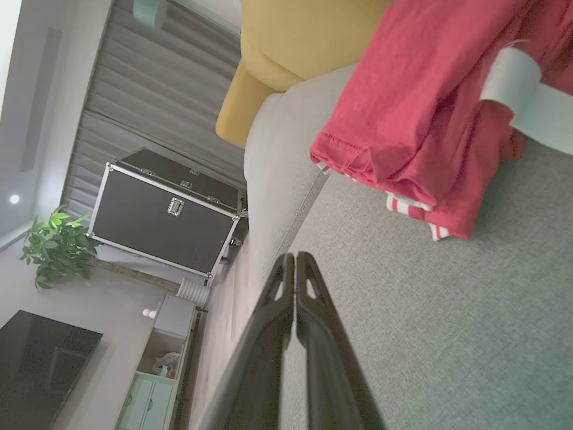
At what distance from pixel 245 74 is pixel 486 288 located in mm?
2754

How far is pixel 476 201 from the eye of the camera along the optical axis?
0.468 feet

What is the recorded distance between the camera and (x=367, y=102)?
0.662ft

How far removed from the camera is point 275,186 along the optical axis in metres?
0.742

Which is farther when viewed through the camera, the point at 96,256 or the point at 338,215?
the point at 96,256

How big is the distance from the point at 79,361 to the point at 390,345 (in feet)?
9.673

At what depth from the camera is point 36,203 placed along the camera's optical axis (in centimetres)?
355.3

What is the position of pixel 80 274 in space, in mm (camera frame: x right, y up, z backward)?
(-2268, -652, -3194)

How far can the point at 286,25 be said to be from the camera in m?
0.810

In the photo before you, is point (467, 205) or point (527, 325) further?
point (467, 205)

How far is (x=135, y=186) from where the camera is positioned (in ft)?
8.349

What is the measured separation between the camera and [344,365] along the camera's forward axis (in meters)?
0.060

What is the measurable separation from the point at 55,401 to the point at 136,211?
1.539m

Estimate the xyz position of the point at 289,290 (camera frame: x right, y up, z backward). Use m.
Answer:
(0.001, -0.022, -0.083)

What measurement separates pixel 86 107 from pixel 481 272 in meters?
4.092

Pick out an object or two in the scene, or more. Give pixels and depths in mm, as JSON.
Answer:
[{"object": "black flight case", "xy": [166, 215], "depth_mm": 2664}]

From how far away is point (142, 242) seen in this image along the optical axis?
272.1cm
